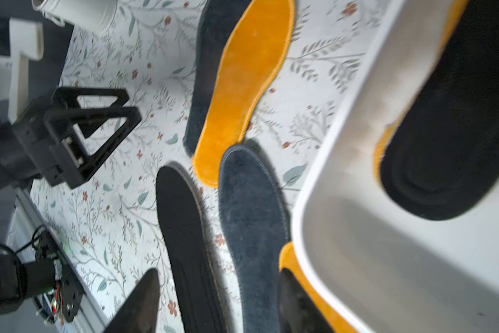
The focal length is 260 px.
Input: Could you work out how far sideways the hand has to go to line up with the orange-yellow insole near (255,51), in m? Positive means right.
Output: 0.039
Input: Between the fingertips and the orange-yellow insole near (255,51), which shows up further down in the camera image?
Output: the fingertips
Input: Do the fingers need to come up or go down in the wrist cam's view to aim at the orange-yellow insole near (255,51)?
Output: up
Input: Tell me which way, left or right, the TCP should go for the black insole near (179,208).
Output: left
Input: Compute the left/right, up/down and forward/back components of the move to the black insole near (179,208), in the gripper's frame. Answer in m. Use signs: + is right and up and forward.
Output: [-0.058, -0.153, 0.213]
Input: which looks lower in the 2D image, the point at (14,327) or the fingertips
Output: the point at (14,327)
